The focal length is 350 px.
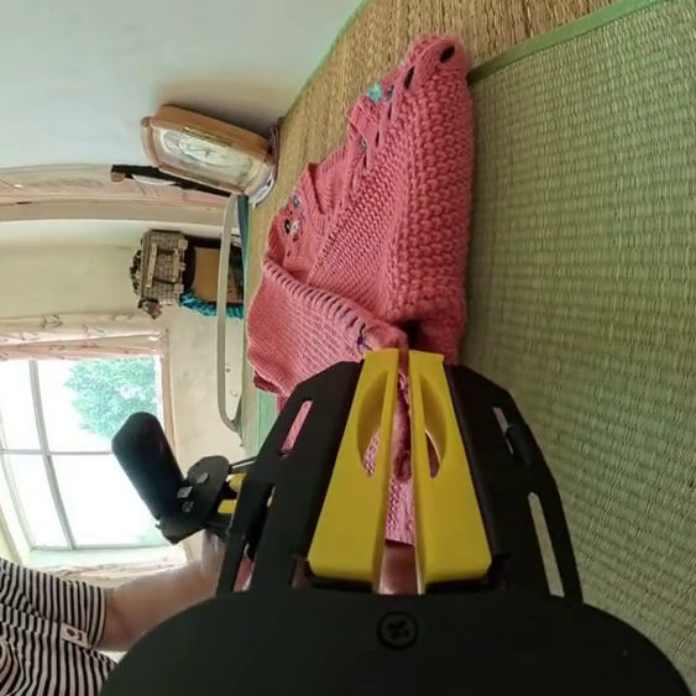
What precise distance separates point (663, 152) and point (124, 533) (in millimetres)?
4385

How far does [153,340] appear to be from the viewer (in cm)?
264.3

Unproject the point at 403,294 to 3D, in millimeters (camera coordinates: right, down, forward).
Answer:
(31, -30, 194)

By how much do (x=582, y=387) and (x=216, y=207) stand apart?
2.052 metres

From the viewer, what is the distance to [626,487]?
11.4 centimetres

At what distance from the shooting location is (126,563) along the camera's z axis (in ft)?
9.552

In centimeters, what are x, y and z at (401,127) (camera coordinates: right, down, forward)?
(3.0, -14.1, 19.7)

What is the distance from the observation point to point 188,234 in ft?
6.978

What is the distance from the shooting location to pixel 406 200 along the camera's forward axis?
7.76 inches

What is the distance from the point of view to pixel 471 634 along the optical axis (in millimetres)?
40

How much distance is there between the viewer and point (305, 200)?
1.554 feet

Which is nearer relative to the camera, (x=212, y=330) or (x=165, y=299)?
(x=165, y=299)

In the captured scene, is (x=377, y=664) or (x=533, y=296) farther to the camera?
(x=533, y=296)

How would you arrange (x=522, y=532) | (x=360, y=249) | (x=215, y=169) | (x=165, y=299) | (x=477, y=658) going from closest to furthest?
(x=477, y=658), (x=522, y=532), (x=360, y=249), (x=215, y=169), (x=165, y=299)

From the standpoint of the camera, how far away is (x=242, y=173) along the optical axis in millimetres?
890

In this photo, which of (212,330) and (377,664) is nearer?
(377,664)

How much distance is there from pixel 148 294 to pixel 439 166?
2232mm

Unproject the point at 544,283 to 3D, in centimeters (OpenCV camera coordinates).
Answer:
(10.1, -3.5, 16.1)

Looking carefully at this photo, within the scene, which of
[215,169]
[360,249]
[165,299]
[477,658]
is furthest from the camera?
[165,299]

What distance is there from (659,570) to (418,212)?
224mm

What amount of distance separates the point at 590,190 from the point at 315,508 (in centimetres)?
17.6

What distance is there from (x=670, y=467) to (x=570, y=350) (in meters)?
0.074

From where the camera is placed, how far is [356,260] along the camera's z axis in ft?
0.974
